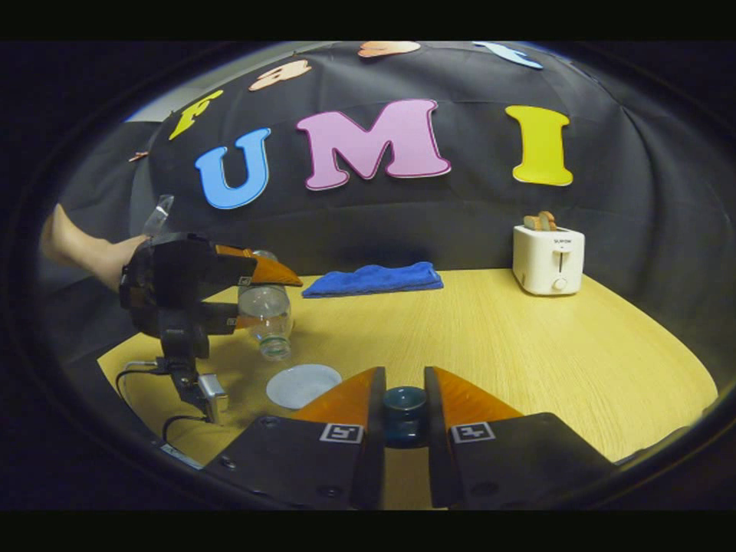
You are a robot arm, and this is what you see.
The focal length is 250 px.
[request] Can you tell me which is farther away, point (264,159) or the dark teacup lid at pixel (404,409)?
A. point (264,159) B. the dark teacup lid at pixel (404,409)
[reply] A.
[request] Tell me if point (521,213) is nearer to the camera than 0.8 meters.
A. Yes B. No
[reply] A.
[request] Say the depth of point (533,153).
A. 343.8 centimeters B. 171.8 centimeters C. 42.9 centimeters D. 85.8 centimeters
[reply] C.
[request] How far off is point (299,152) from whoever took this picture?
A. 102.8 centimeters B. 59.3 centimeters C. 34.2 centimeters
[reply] B.
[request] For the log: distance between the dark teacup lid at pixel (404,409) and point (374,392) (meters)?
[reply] 0.018 meters
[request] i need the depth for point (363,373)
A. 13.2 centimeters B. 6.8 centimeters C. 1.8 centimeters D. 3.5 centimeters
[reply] A.
